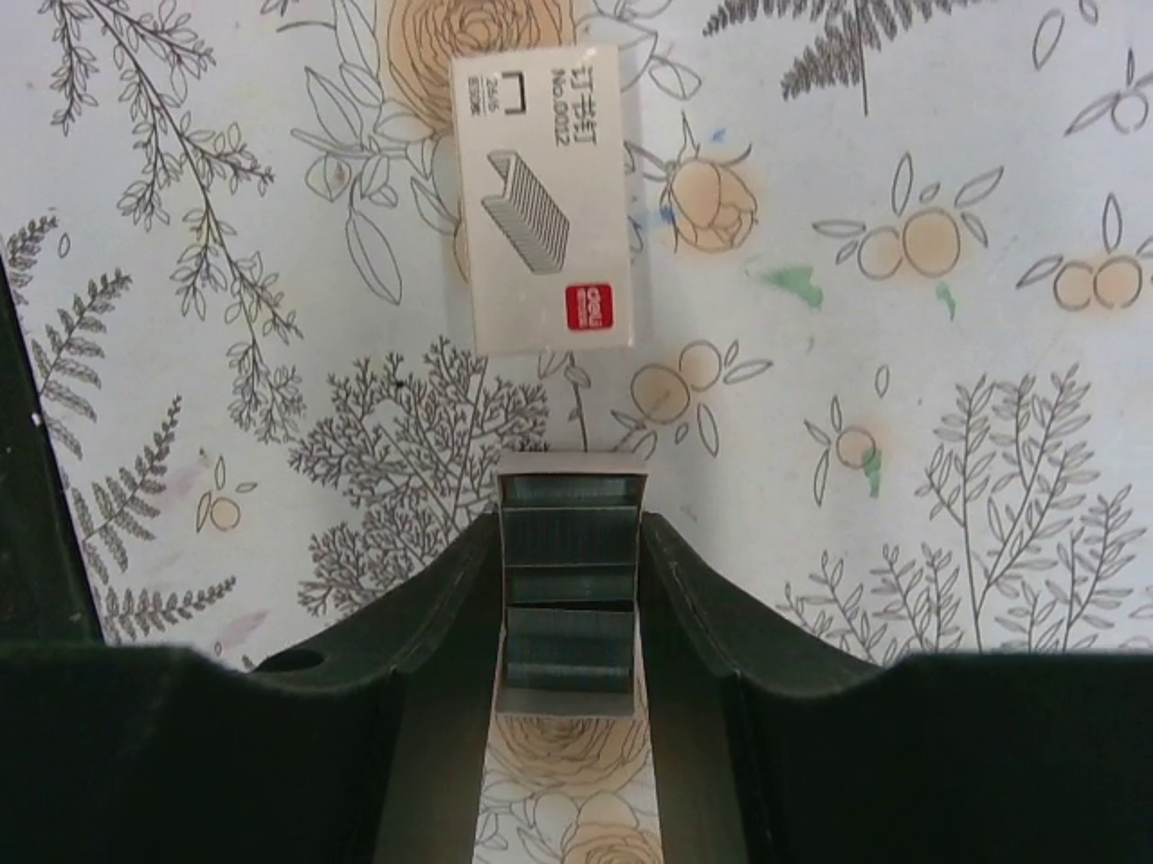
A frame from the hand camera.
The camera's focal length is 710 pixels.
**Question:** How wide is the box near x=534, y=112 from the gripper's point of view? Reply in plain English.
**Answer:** The box near x=534, y=112 has a width of 29 millimeters.

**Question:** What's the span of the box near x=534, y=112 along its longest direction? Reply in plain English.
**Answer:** The longest measurement of the box near x=534, y=112 is around 53 millimeters.

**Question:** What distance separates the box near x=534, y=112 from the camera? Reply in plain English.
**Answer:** Along the camera's viewing axis, the box near x=534, y=112 is 126 millimeters out.

